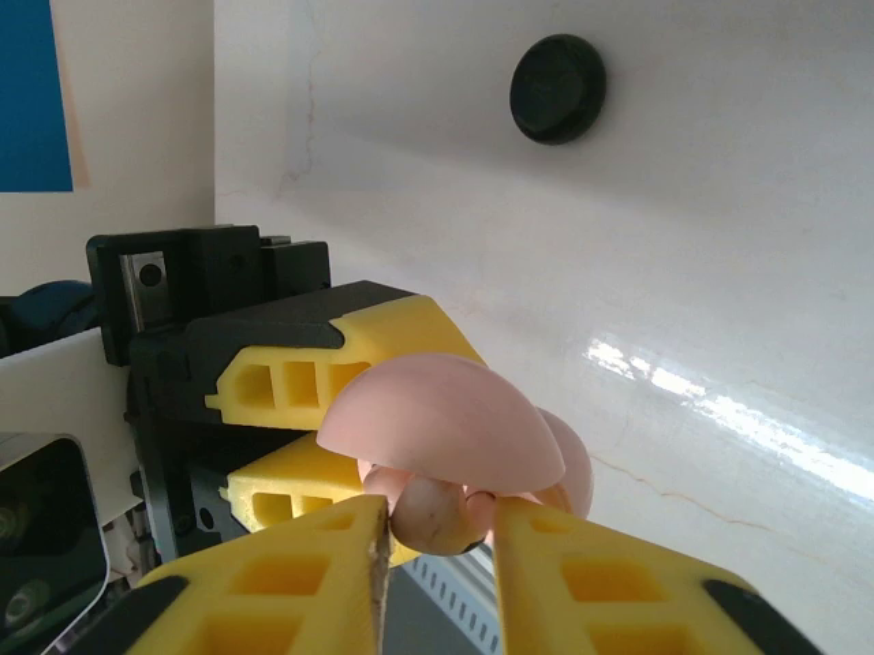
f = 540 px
width of the black round disc: 46 millimeters.
the black round disc distance from viewpoint: 245 millimeters.
